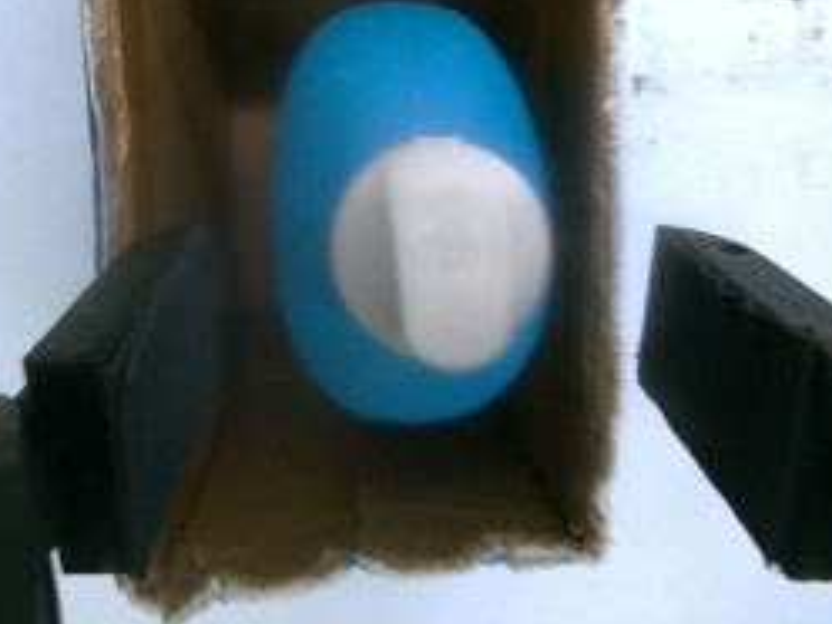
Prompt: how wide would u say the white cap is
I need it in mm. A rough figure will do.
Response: About 36mm

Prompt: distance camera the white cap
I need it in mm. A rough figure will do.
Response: About 119mm

